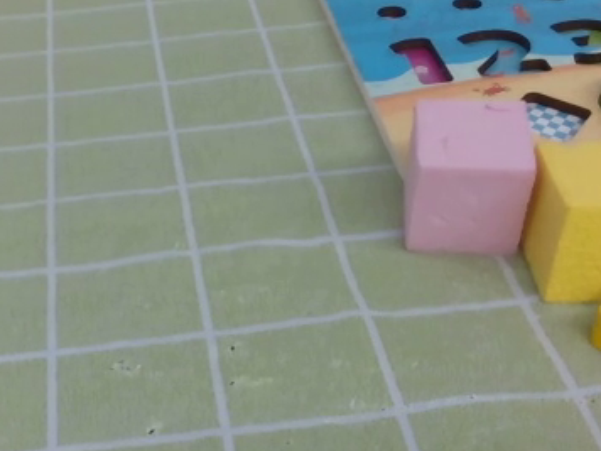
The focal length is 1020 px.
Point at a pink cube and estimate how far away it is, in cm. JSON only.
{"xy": [470, 171], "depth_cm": 34.3}
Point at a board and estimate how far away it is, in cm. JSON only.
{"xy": [530, 24], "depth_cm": 48.7}
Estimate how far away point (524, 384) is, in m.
0.316
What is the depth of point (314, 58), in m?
0.485
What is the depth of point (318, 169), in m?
0.413
